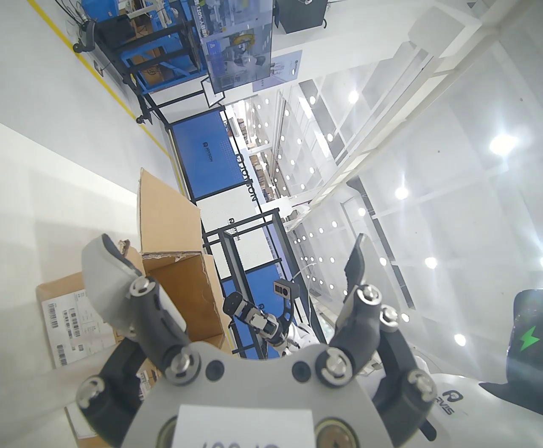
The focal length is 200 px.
Prompt: What depth does the camera see the spot at <350, 225> at in mm?
Response: 5606 millimetres

Prompt: Out of the paper label at <72, 322> and the spot at <464, 40>, which is closer in?
Response: the paper label at <72, 322>

Prompt: Pick the nearer of the box at <169, 238> and the spot at <360, 259>.
Response: the spot at <360, 259>

Prompt: Are the camera and the spot at <351, 51> separated by more than 7000 millimetres? Return a boolean.
Response: false

Prompt: From the camera's point of view, is the spot at <261, 138> or the spot at <41, 314> farther away?
Response: the spot at <261, 138>

Prompt: Can you estimate how far the paper label at <72, 322> is from the box at <169, 238> in mm?
Response: 174 millimetres

Prompt: Between the spot at <351, 51> and the spot at <261, 138>, how far is it in mm?
Response: 2743 millimetres

